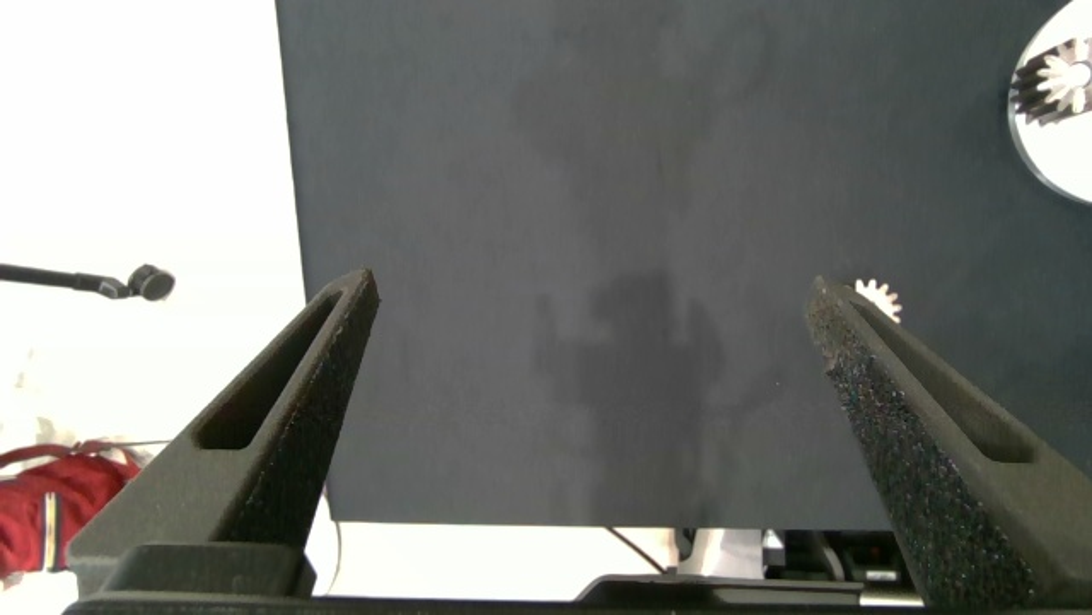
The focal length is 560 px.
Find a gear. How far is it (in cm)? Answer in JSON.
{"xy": [1051, 79], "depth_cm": 31.6}
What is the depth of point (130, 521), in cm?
6.6
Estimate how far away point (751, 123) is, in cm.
37.7
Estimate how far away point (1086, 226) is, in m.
0.350
